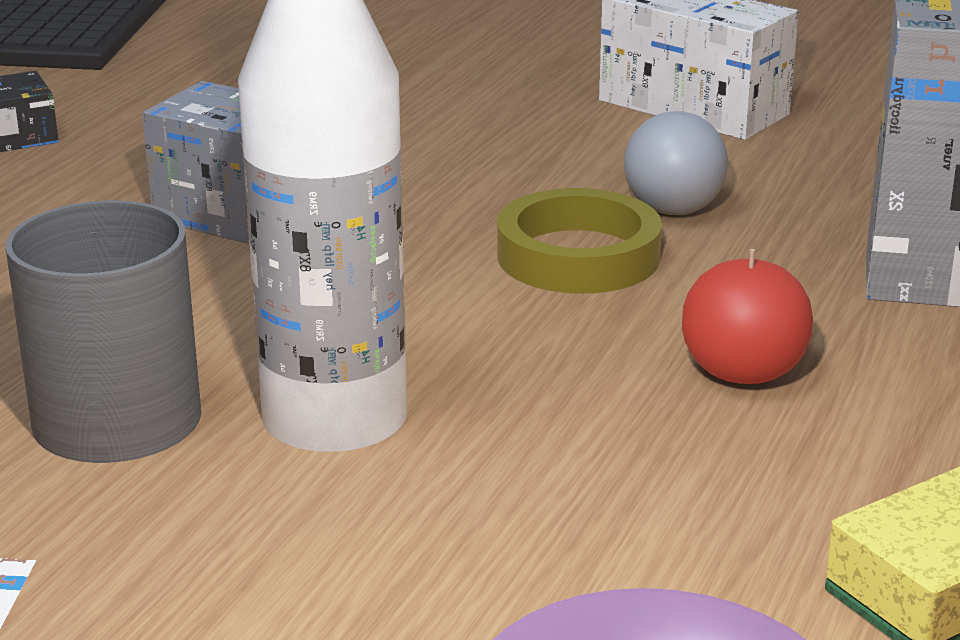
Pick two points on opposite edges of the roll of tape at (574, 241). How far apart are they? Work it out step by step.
Real size ≈ 9.8 cm
Endpoints: (497, 241), (660, 241)
Apparent size = 660 - 497 = 163 px
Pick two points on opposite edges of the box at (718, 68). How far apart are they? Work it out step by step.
Real size ≈ 14.1 cm
Endpoints: (600, 64), (792, 71)
Apparent size = √((792 - 600)² + (71 - 64)²) = 192 px
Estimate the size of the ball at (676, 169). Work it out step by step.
Real size ≈ 6.5 cm
Endpoints: (676, 111), (676, 214)
Apparent size = 214 - 111 = 103 px
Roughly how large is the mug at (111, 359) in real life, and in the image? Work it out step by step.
Real size ≈ 13.5 cm
Endpoints: (90, 202), (126, 460)
Apparent size = √((126 - 90)² + (460 - 202)²) = 260 px
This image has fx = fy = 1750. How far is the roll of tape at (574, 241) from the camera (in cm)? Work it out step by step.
Distance = focal length × real size / apparent size = 1750 × 9.8 / 163 = 105.2 cm
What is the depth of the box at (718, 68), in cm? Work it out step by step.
Distance = focal length × real size / apparent size = 1750 × 14.1 / 192 = 128.5 cm
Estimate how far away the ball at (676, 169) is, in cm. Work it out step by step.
Distance = focal length × real size / apparent size = 1750 × 6.5 / 103 = 110.4 cm
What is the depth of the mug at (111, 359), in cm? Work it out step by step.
Distance = focal length × real size / apparent size = 1750 × 13.5 / 260 = 90.9 cm
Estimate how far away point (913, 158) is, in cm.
98.2
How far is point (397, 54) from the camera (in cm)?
140.8
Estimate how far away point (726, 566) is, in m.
0.797
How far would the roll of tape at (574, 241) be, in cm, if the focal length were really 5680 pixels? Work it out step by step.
Distance = focal length × real size / apparent size = 5680 × 9.8 / 163 = 341.5 cm
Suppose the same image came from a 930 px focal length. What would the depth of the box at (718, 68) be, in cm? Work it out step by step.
Distance = focal length × real size / apparent size = 930 × 14.1 / 192 = 68.3 cm
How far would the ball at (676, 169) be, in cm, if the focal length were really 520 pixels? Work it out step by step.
Distance = focal length × real size / apparent size = 520 × 6.5 / 103 = 32.8 cm
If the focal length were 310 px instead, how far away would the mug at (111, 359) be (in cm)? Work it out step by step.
Distance = focal length × real size / apparent size = 310 × 13.5 / 260 = 16.1 cm
